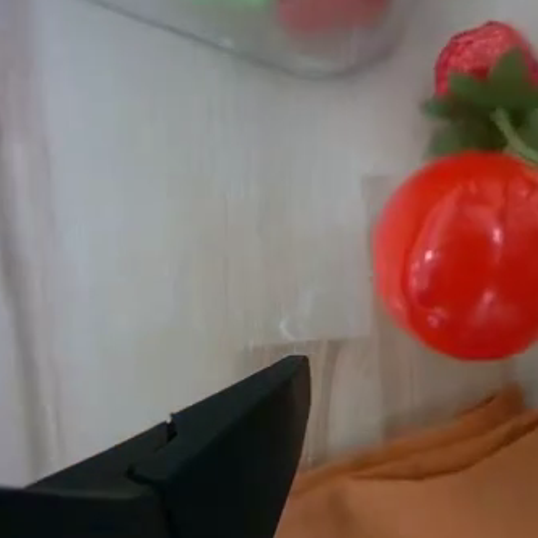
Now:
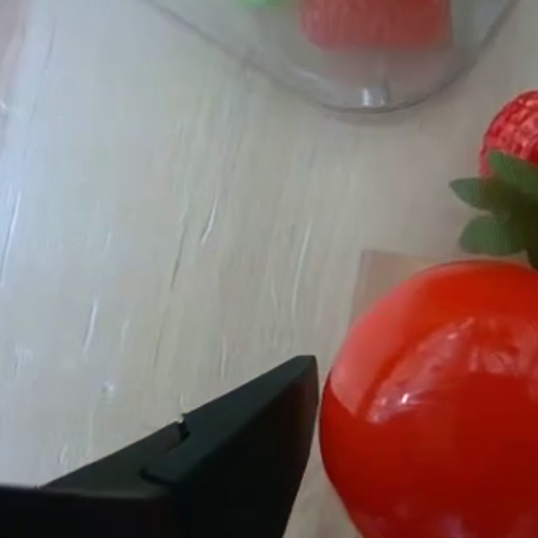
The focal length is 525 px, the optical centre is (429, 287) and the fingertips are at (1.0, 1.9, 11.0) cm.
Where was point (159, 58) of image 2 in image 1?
[163, 67]
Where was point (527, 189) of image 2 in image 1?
[474, 98]
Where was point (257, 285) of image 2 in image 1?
[290, 221]
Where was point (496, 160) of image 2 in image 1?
[452, 83]
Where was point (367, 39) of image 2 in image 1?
[339, 19]
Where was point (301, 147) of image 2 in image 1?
[295, 112]
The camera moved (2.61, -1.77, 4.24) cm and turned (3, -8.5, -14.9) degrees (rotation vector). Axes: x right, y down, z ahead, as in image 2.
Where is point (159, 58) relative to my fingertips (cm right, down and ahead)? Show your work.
Same point in image 1: (163, 67)
Lens distortion: small
Corrected for the turn = (163, 67) rotated by (-3, 8.5, 14.9) degrees = (314, 62)
Parallax in x = 314 − 159 = 155 px
Pixels from centre = 314 − 429 = -115 px
Depth = (focal length × move right − pixels from centre × move ahead) ÷ parallax = (525 × 2.61 − (-115) × 4.24) ÷ 155 = (1370.25 − (-487.6)) ÷ 155 = 1857.85 ÷ 155 = 12.0 cm
Right of the camera = (x − centre x) × depth ÷ focal length = (159 − 429) × 12.0 ÷ 525 = -6.2 cm
Down from the camera = (y − centre y) × depth ÷ focal length = (58 − 287) × 12.0 ÷ 525 = -5.2 cm
Offset = (right, down, depth) − fingertips = (-6.2, -5.2, 12.0) − (1.0, 1.9, 11.0) = (-7.2, -7.1, 1.0) cm
If I closed now, would that point be between the fingertips? no
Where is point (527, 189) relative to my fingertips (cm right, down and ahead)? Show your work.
Same point in image 1: (474, 98)
Lens distortion: small
Corrected for the turn = (474, 98) rotated by (-3, 8.5, 14.9) degrees = (597, 151)
Parallax in x = 597 − 527 = 70 px
Pixels from centre = 597 − 429 = 168 px
Depth = (focal length × move right − pixels from centre × move ahead) ÷ parallax = (525 × 2.61 − 168 × 4.24) ÷ 70 = (1370.25 − 712.32) ÷ 70 = 657.93 ÷ 70 = 9.4 cm
Right of the camera = (x − centre x) × depth ÷ focal length = (527 − 429) × 9.4 ÷ 525 = 1.8 cm
Down from the camera = (y − centre y) × depth ÷ focal length = (189 − 287) × 9.4 ÷ 525 = -1.8 cm
Offset = (right, down, depth) − fingertips = (1.8, -1.8, 9.4) − (1.0, 1.9, 11.0) = (0.8, -3.7, -1.6) cm
If I closed now, would that point be between the fingertips? no
